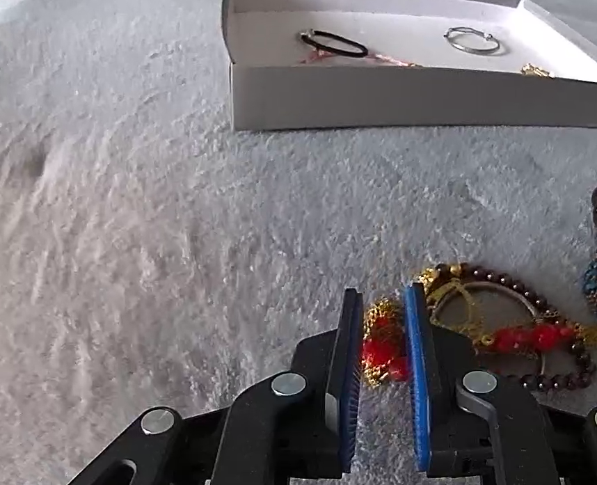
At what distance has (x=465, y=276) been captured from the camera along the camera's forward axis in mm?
152

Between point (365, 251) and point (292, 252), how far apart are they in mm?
28

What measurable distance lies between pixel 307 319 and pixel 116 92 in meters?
0.184

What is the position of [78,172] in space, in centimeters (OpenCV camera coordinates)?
(-10.7, -3.0, 18.5)

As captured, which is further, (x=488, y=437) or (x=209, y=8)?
(x=209, y=8)

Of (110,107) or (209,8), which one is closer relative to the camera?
(110,107)

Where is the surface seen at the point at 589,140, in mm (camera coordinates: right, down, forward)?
(188, -64, 227)

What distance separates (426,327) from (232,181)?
0.115m

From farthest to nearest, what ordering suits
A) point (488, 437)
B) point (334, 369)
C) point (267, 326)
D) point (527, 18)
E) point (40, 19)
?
point (527, 18) → point (40, 19) → point (267, 326) → point (334, 369) → point (488, 437)

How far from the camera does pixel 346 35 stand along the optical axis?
0.299 metres

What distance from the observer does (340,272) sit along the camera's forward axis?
6.04 inches

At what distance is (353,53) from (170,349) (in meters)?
0.222

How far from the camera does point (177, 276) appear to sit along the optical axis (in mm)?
149

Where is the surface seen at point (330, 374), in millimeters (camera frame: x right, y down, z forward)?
(6, 27, 84)

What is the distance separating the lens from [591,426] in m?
0.057

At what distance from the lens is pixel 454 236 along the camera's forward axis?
0.167 m

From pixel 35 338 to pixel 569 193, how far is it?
24.7 cm

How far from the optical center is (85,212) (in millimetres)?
167

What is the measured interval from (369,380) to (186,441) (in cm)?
6.7

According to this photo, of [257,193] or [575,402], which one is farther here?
[257,193]

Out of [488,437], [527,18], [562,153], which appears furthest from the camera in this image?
[527,18]

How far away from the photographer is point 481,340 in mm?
134

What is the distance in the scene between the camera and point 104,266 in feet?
0.489
